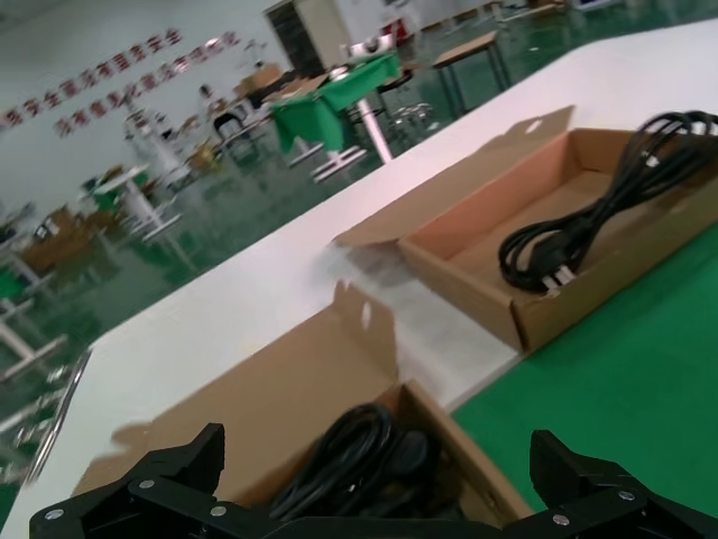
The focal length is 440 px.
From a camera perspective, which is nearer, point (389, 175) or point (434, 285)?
point (434, 285)

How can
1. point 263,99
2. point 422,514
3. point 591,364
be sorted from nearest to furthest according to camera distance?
point 422,514, point 591,364, point 263,99

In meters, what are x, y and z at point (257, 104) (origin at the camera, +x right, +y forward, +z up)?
(-1.207, 5.374, 1.979)

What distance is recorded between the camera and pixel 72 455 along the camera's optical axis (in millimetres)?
518

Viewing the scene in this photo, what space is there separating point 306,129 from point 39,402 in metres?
2.670

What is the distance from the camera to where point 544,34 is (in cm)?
467.7

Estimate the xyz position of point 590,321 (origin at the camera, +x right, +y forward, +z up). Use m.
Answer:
(0.180, 0.335, -0.042)

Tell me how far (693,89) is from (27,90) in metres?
7.126

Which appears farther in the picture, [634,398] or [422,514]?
[634,398]

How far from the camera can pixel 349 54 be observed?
3108 millimetres

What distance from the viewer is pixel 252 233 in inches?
151.14

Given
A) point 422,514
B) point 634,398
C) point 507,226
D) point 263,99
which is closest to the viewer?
point 422,514

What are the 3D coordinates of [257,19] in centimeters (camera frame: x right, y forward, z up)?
(-141.5, 626.7, 354.4)

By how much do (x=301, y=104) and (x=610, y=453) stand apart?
10.947ft

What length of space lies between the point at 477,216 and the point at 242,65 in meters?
6.770

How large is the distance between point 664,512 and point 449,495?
0.187 metres

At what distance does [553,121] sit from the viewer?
21.41 inches

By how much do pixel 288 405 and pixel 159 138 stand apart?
673.5 cm

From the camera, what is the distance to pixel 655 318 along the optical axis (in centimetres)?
31.3

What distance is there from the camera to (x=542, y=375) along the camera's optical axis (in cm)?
31.7

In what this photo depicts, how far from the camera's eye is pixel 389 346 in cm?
33.3

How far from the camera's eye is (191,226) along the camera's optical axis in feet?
16.436

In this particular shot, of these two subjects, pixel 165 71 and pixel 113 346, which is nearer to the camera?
pixel 113 346
